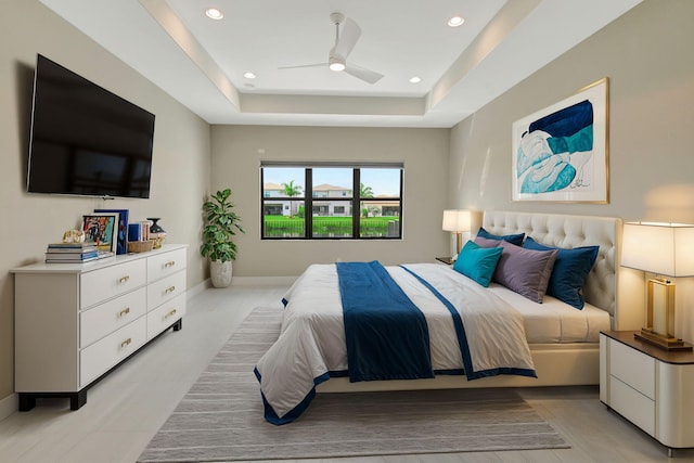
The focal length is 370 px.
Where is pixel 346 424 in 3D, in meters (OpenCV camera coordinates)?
(0.00, 1.12, 2.14)

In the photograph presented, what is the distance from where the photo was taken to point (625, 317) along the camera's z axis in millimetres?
2467

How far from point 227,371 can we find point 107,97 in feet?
7.85

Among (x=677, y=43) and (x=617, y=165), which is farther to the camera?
(x=617, y=165)

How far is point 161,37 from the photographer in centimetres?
295

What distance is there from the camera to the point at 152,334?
316 cm

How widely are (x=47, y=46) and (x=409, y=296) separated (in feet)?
9.94

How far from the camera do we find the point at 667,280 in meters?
2.26

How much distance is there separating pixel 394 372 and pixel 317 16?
9.41ft

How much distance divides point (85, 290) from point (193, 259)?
300 centimetres

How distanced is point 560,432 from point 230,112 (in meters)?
5.00

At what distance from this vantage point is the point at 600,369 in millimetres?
2305

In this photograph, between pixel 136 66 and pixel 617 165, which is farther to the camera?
pixel 136 66

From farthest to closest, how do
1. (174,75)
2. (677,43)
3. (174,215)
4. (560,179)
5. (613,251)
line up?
(174,215) > (174,75) > (560,179) > (613,251) > (677,43)

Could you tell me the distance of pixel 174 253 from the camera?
354 cm

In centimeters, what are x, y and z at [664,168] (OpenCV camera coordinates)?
(193, -38, 225)

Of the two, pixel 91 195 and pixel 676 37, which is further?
pixel 91 195

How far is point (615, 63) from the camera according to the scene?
8.52ft

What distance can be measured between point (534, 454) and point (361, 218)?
462cm

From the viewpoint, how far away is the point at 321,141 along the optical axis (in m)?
5.94

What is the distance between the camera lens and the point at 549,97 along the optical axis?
3.36m

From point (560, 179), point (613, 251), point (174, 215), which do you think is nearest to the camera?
point (613, 251)

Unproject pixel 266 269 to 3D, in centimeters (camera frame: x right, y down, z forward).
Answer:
(-132, 62, 602)
